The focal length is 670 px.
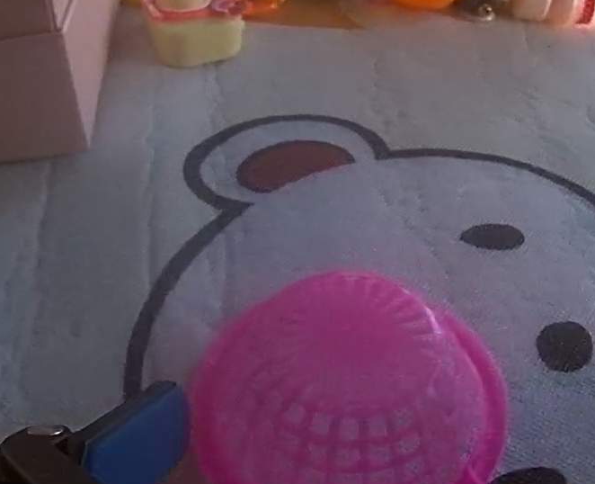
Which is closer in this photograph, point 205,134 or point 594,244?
point 594,244

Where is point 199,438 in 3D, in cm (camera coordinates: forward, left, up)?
(16.2, 2.5, -4.9)

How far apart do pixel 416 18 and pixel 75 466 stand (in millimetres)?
286

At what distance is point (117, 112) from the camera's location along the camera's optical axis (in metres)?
0.257

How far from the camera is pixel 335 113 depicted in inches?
10.30

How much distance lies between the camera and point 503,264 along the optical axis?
0.210 m

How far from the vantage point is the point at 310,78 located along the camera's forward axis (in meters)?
0.278

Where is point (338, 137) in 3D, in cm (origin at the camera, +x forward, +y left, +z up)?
(25.1, -1.5, 3.9)

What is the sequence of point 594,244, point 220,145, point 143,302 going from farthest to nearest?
point 220,145
point 594,244
point 143,302

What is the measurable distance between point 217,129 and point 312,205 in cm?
5.5

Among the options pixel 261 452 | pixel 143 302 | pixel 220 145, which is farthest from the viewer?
pixel 220 145

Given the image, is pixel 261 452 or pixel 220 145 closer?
pixel 261 452

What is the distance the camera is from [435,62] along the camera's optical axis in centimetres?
29.1

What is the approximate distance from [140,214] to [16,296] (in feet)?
0.163

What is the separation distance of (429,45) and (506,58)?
3.7cm

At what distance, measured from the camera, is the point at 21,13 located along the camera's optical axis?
192 mm

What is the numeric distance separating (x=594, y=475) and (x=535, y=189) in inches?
4.44

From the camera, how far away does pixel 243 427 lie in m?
0.162

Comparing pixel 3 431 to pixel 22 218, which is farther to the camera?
pixel 22 218

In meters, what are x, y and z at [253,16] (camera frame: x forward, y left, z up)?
(0.314, 0.023, 0.109)

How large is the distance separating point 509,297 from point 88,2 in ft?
0.608

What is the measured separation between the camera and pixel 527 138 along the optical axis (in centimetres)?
25.5

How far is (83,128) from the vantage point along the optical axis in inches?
9.00
